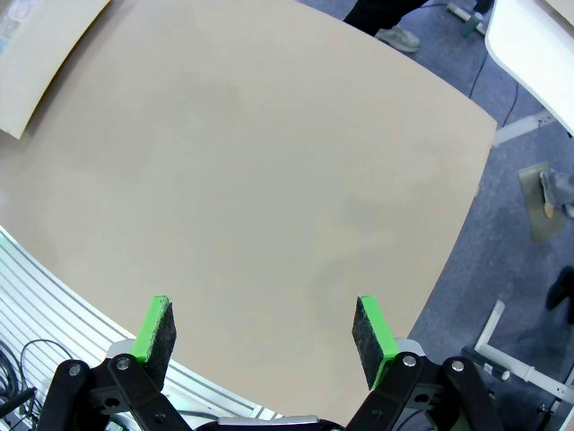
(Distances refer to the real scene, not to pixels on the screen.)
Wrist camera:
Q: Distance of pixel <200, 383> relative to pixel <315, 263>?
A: 14.6 in
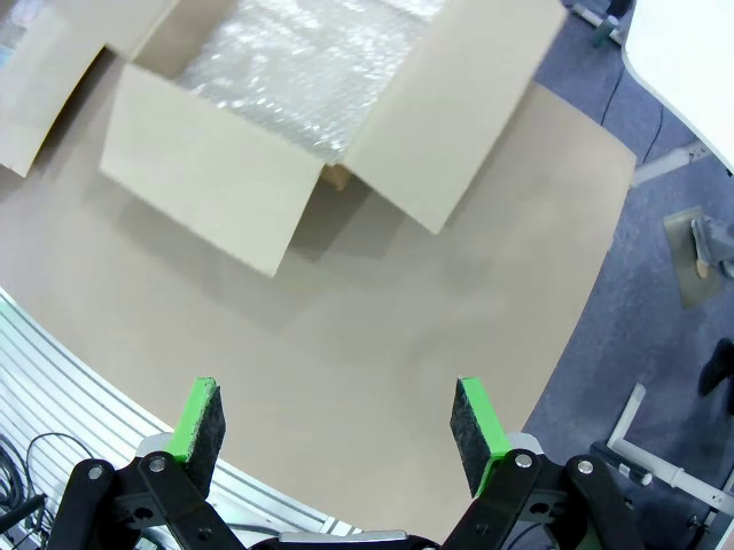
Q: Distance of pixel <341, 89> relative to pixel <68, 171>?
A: 14.8 in
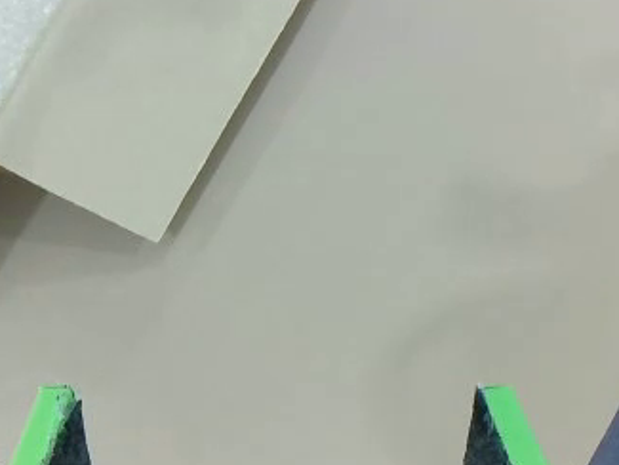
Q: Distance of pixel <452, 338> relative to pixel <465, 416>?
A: 2.2 in
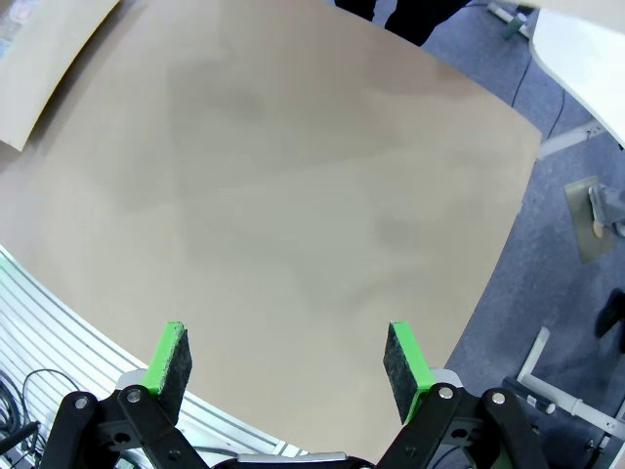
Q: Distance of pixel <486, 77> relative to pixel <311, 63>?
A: 53.9 in
